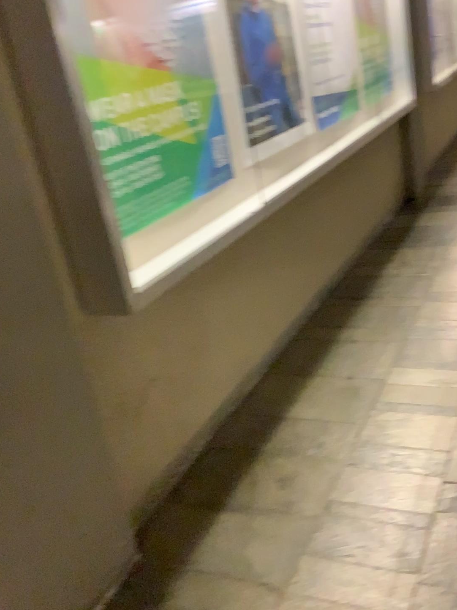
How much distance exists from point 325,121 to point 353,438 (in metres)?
1.90

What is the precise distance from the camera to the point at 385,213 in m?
4.78

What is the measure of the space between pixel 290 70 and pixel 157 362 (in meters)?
1.66

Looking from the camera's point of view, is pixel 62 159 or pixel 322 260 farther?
pixel 322 260

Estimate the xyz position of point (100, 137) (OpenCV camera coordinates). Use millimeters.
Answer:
(-349, -457, 1845)

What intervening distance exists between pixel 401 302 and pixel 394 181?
1.73 meters

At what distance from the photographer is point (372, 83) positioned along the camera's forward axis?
434 centimetres

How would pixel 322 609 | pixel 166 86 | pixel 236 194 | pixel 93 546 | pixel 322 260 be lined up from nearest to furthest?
1. pixel 322 609
2. pixel 93 546
3. pixel 166 86
4. pixel 236 194
5. pixel 322 260

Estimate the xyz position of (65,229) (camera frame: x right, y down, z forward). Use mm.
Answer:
(-446, -208, 1859)

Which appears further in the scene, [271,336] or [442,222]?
[442,222]

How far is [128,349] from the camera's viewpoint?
6.93 feet

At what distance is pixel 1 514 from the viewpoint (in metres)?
1.59

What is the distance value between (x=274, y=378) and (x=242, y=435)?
442 millimetres

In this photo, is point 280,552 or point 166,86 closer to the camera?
point 280,552

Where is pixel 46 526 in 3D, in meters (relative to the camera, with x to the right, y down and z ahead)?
(-0.45, 0.55, 1.69)

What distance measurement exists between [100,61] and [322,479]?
1.48 metres

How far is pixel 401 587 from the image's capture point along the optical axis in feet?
5.72

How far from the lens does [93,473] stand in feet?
6.09

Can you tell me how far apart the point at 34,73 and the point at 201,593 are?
57.1 inches

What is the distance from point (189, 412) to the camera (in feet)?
8.02

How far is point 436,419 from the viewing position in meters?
2.44

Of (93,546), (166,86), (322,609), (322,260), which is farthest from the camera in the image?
(322,260)

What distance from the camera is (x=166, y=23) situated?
2223 mm
